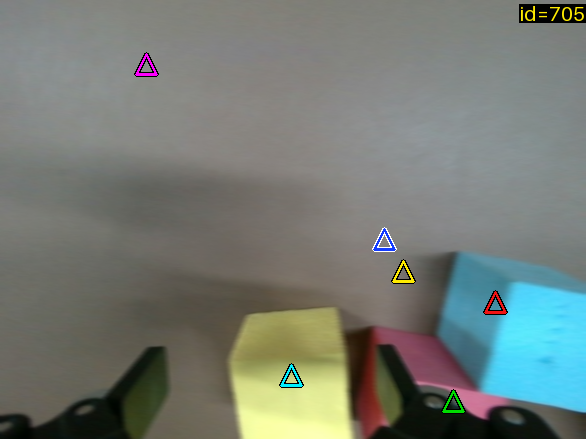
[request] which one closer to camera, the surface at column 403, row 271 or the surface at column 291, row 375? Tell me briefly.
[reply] The surface at column 291, row 375 sits closer.
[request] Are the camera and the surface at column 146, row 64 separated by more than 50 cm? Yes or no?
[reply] No.
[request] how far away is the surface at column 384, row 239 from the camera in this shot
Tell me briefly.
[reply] Its depth is about 22.3 cm.
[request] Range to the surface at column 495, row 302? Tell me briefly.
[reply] I'd estimate 17.4 cm.
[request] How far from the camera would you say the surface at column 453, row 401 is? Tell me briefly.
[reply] The depth is 10.5 cm.
